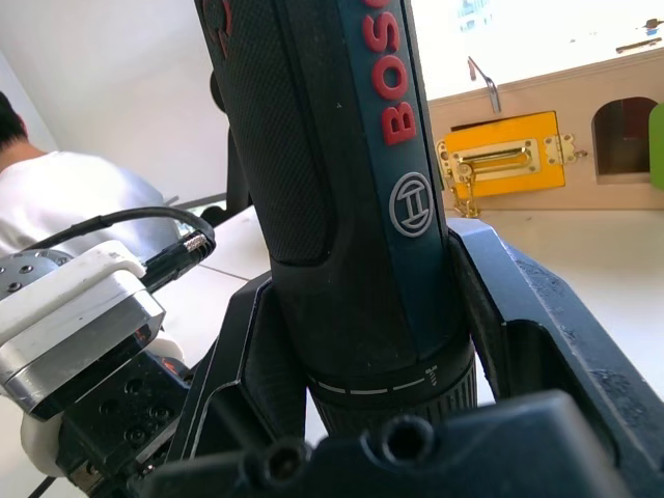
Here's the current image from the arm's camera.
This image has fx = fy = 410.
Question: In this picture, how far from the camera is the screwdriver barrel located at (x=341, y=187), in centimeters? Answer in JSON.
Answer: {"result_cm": 6.2}

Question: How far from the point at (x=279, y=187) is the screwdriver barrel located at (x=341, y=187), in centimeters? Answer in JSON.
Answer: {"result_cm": 1.0}

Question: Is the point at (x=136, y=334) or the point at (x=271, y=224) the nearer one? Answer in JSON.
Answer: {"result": "point at (x=271, y=224)"}

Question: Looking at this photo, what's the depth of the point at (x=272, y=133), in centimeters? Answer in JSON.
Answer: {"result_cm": 6.2}

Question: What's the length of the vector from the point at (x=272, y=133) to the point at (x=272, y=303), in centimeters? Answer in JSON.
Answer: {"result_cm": 3.3}

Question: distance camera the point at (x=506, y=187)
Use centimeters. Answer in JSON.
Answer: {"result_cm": 35.2}

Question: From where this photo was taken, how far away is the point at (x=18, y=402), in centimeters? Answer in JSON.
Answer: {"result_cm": 10.4}

